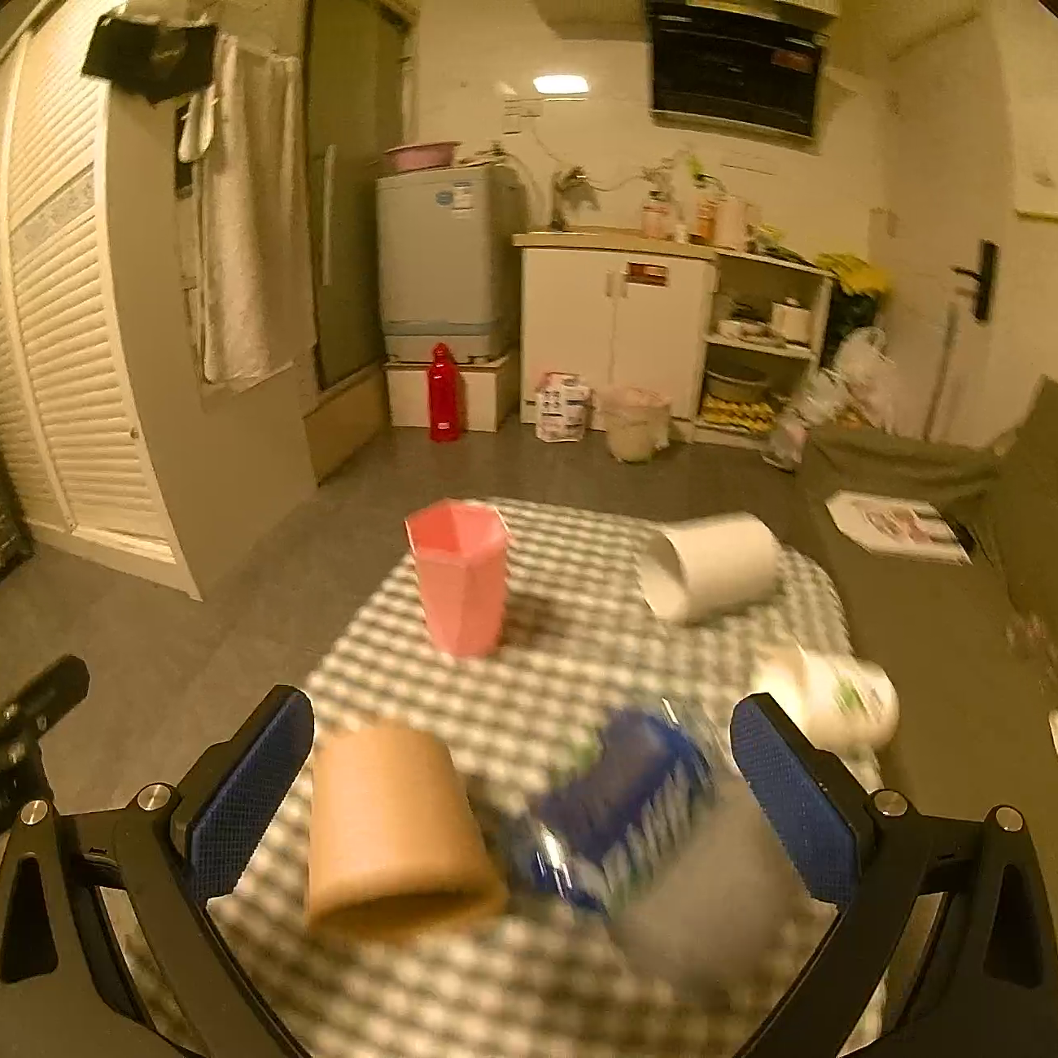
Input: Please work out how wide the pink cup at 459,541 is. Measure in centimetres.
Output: 5.6
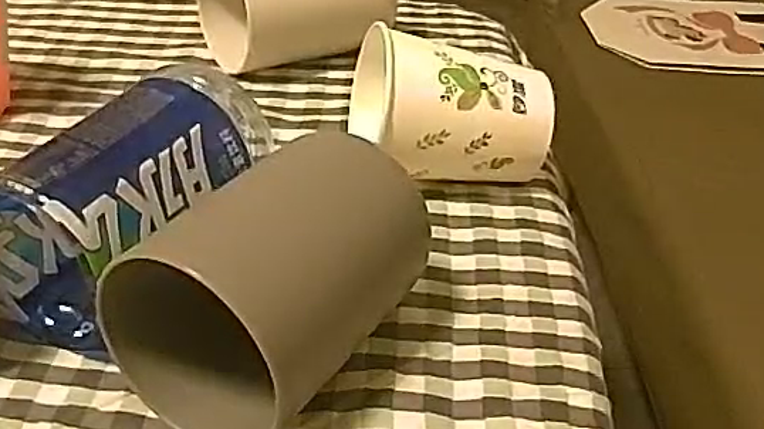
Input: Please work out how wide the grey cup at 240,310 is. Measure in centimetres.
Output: 6.4
